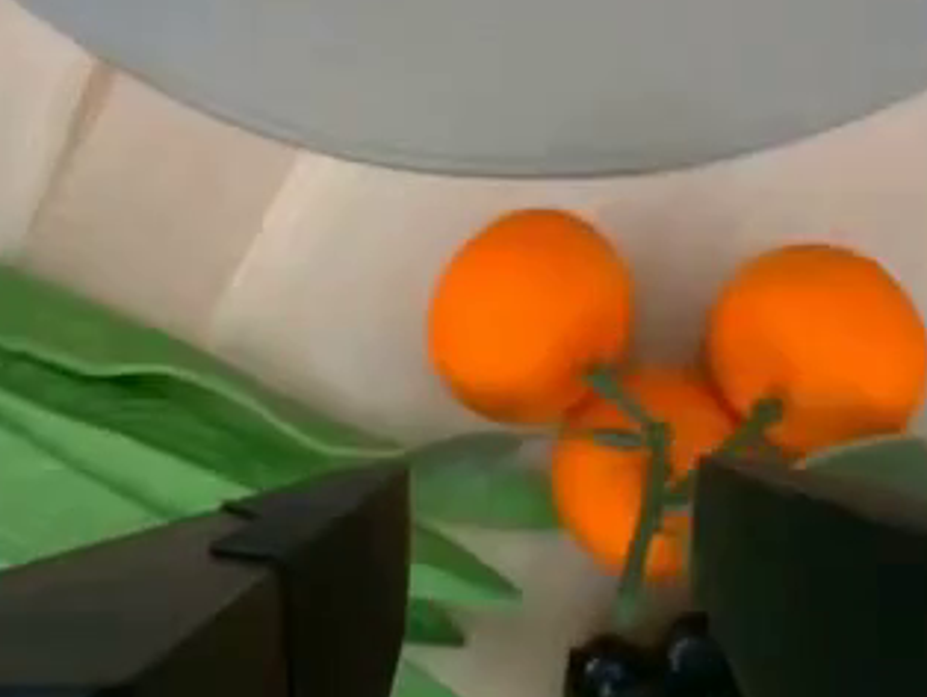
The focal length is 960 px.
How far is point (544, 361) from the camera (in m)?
0.185
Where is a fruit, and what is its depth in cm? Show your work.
Position in the image: (532, 305)
Endpoints: (454, 392), (607, 240)
Size in pixels = √((607 - 454)² + (392 - 240)²) = 216 px
Physical size ≈ 4.3 cm
Depth = focal length × physical size / size in pixels = 960 × 4.3 / 216 = 19.1 cm
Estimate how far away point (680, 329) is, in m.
0.228
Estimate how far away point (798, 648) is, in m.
0.086
